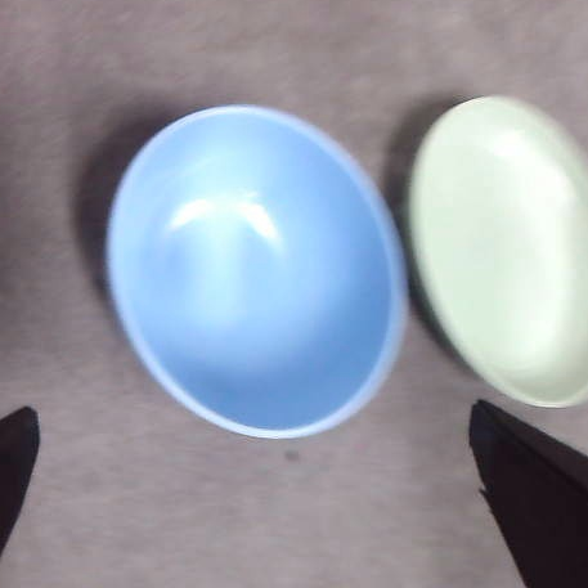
How much approach distance remains between the fingertips and the bowl at [256, 269] in metres?

0.170

How far do I need to slide sideways to line up with the bowl at [256, 269] in metres?

left by 0.001

